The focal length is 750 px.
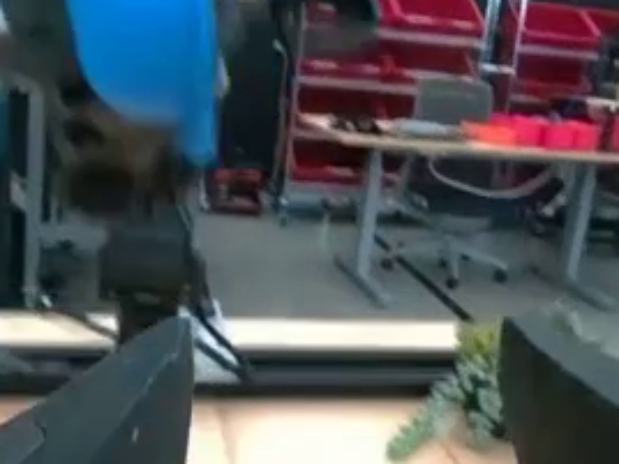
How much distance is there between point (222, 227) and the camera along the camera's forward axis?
4.19 meters

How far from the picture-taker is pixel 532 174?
12.120ft

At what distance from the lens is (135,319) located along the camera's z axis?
0.62 metres

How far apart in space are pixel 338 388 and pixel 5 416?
0.937 feet

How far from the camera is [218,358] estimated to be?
66.0 cm

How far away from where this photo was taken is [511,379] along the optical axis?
0.10m

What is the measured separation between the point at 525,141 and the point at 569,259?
0.73m

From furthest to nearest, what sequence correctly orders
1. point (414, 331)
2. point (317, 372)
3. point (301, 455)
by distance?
1. point (414, 331)
2. point (317, 372)
3. point (301, 455)

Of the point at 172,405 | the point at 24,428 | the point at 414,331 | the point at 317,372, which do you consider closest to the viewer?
the point at 24,428

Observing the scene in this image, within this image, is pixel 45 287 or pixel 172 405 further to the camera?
pixel 45 287

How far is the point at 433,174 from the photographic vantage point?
11.704 ft

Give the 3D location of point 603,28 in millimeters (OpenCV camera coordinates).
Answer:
(1770, -1228, 4581)

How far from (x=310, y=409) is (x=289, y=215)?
150.77 inches

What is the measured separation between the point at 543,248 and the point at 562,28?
4.481 ft

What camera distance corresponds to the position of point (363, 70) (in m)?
4.05

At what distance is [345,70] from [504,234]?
1328mm

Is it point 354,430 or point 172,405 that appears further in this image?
point 354,430

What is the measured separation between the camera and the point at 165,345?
9.3 centimetres

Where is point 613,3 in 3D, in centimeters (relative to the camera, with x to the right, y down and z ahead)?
(195.7, -148.1, 490.6)

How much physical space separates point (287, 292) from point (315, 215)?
1247 millimetres

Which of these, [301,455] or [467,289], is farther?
[467,289]

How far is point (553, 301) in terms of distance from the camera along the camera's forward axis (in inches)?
138.70

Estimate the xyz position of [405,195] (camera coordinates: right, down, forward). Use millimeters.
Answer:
(462, -181, 3693)
